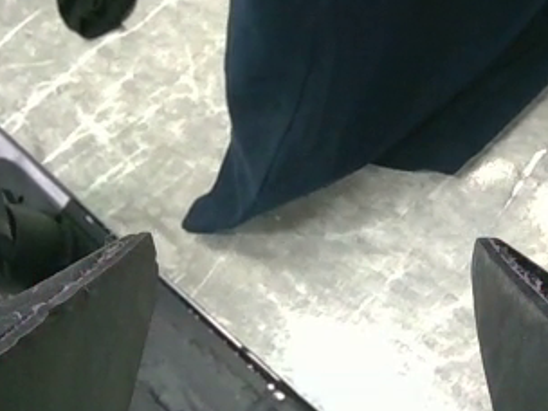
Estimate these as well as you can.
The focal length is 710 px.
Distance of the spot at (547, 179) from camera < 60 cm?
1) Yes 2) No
1
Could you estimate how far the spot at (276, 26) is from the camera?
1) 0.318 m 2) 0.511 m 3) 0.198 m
1
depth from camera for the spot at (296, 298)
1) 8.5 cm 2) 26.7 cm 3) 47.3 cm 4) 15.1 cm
3
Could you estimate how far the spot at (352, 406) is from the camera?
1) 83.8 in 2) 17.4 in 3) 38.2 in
2
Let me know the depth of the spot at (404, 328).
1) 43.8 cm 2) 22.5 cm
1
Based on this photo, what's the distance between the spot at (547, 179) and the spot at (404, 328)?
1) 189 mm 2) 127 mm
2
